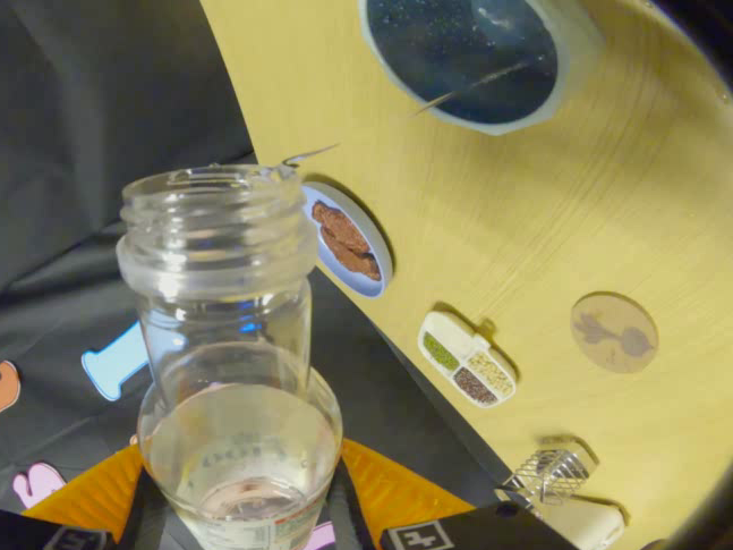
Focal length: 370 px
The camera sees point (471, 487) at a depth of six hundred sixty-nine millimetres.
The camera sees the little pale juice at (244, 463) at a depth of eighty-nine millimetres.
The photo places point (188, 34) at a depth of seven hundred fifteen millimetres.
The scene depth at point (514, 320) is three hundred seventy-one millimetres.
